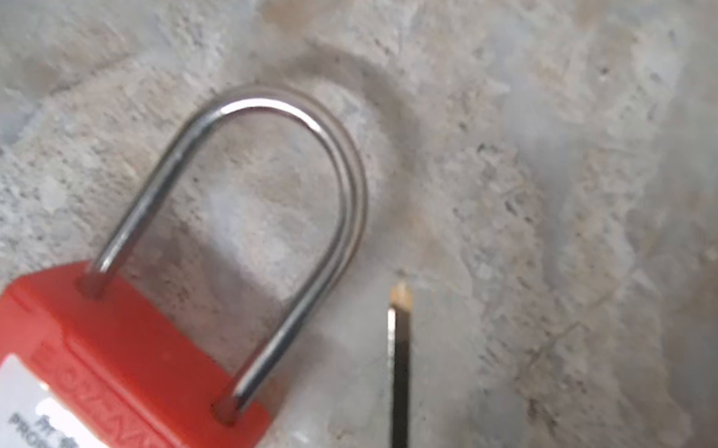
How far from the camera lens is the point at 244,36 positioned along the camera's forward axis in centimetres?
9.5

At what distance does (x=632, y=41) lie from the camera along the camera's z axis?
0.278 ft

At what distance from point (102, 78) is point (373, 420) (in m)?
0.067

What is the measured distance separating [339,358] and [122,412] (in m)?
0.032

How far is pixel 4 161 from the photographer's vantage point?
0.105 meters

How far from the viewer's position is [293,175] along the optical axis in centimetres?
9.6

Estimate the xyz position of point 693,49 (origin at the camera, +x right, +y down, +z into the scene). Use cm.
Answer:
(4.6, -2.2, 8.3)

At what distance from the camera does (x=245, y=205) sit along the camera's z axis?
98 millimetres

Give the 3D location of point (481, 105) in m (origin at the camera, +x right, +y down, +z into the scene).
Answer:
(0.018, -0.016, 0.089)

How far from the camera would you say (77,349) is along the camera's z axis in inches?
3.29

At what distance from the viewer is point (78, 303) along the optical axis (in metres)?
0.089

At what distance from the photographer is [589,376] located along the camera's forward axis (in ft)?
0.294

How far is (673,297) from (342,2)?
6.3 centimetres

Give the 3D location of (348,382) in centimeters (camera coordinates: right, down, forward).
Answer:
(-0.2, 2.4, 9.7)

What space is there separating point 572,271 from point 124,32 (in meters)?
0.078

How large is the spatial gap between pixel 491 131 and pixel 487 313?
0.083 feet

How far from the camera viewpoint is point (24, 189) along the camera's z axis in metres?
0.105
